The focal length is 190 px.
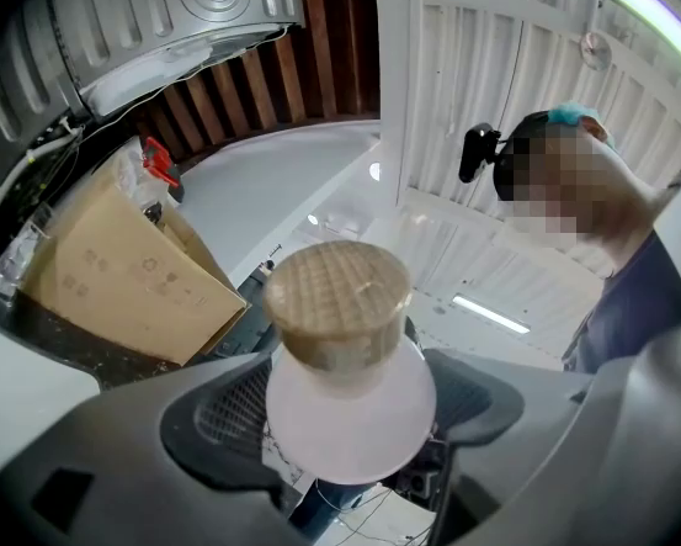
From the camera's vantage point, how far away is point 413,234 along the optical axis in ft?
7.582

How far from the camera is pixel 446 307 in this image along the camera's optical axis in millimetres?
2974

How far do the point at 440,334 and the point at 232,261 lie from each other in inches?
134.71

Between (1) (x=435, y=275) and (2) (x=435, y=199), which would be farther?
(1) (x=435, y=275)

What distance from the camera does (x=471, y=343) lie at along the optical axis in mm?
2783

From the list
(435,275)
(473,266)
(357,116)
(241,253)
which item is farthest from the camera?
(435,275)

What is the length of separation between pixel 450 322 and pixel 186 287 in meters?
3.651

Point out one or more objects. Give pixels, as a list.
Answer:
- cork (336, 300)

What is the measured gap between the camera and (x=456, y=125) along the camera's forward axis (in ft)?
3.401

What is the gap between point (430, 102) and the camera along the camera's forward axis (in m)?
1.005

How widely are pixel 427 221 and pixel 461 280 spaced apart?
111.6cm

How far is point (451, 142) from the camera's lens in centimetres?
117.1

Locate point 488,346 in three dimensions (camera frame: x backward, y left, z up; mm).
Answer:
(-2665, -2633, -1370)

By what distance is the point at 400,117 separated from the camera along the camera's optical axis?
42.10 inches

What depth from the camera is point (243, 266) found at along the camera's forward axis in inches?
31.26

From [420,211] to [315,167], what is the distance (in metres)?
1.214

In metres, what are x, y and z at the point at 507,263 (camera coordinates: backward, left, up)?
(-1.690, -1.942, 0.094)

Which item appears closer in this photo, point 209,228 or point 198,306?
point 198,306
